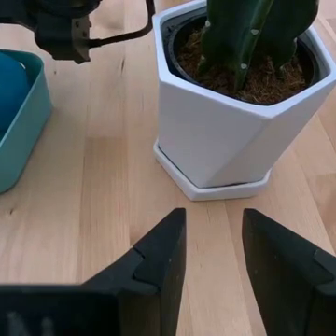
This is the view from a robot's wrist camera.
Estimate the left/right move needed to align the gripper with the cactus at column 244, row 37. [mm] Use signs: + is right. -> +24
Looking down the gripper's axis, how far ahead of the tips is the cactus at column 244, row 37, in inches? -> 4.2
